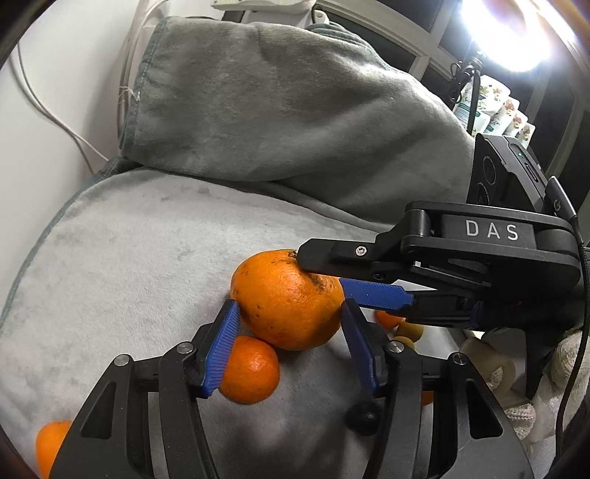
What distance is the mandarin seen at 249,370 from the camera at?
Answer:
103 mm
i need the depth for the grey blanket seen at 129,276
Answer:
138 mm
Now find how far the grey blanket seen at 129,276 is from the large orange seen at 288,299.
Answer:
123 mm
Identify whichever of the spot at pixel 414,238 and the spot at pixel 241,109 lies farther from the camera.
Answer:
The spot at pixel 241,109
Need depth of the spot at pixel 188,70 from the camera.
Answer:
165 mm
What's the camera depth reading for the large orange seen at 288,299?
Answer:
111 mm
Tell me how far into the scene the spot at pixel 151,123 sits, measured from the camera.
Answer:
176 mm
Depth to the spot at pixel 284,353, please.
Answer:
146 mm
